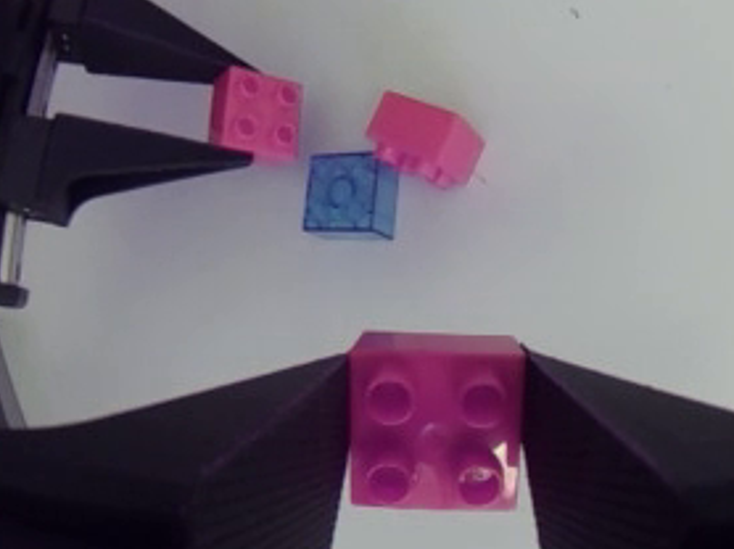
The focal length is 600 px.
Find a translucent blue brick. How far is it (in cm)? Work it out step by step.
Location: (352, 183)
Edges: (306, 192), (395, 197)
Span in the image = √((395 − 306)² + (197 − 192)²) = 89 px
Actual span ≈ 3.6 cm
Distance = focal length × actual span / span in the image = 600 × 3.6 / 89 = 24.3 cm
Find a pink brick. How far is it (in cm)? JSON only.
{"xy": [434, 384], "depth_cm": 10.2}
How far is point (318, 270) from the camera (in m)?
0.246
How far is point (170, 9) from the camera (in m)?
0.324
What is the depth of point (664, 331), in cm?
19.4
